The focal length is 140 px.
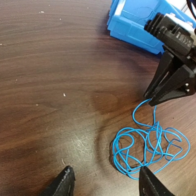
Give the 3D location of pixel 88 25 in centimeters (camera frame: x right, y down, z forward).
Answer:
(-2.4, -16.7, 28.7)

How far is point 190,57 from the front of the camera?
149 mm

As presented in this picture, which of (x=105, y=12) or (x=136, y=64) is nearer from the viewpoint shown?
(x=136, y=64)

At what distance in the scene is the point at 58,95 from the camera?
17.5 centimetres

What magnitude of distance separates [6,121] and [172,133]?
0.800ft

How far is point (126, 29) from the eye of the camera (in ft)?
0.82

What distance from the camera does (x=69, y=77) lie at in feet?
0.64

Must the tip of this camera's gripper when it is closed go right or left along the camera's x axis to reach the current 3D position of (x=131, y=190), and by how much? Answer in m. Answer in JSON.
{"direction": "right", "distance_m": 0.034}

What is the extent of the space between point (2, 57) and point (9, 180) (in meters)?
0.17

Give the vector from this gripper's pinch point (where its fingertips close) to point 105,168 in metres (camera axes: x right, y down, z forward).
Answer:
(0.002, 0.026, 0.054)

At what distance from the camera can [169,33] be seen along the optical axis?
101mm

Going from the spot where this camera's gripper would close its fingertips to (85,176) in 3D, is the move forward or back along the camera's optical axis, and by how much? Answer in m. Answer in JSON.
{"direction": "forward", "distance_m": 0.043}

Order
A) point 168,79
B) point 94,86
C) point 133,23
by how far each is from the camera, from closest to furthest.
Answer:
point 168,79 → point 94,86 → point 133,23

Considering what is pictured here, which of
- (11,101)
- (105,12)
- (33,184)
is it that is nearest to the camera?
(33,184)

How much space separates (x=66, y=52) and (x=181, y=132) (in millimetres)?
247

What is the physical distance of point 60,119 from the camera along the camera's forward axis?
0.526 feet

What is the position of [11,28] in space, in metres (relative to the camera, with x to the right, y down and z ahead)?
(-0.172, -0.136, 0.212)

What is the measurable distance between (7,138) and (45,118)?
0.169ft

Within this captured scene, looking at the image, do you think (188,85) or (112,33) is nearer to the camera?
(188,85)

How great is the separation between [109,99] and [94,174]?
0.344 feet

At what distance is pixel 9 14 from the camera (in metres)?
0.23

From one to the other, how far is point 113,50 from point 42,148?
0.22 m

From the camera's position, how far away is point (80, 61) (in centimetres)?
21.9

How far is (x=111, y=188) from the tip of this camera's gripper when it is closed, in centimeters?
6.5

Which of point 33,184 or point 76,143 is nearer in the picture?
point 33,184

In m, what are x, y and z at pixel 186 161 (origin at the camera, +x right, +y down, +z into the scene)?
(0.150, 0.107, 0.183)

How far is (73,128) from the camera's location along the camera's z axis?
0.16 metres
